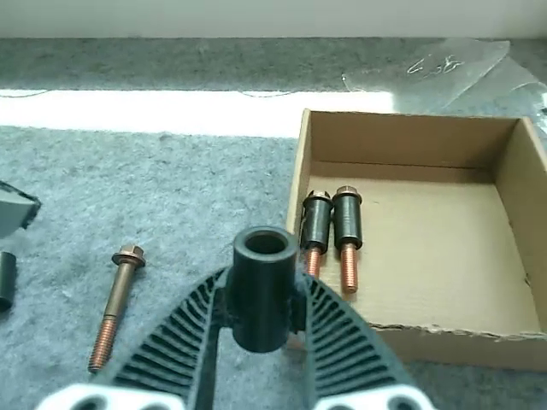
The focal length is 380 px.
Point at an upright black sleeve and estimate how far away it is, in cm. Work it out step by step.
Pixel: (266, 283)
Endpoints: (249, 351), (271, 226)
Span in pixels = √((271 - 249)² + (351 - 226)²) = 127 px
Actual span ≈ 3.7 cm
Distance = focal length × actual span / span in pixels = 380 × 3.7 / 127 = 11.1 cm
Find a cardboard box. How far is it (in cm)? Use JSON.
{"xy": [503, 337], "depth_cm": 16.9}
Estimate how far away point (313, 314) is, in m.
0.10
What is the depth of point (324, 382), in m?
0.08
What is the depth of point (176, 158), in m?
0.32
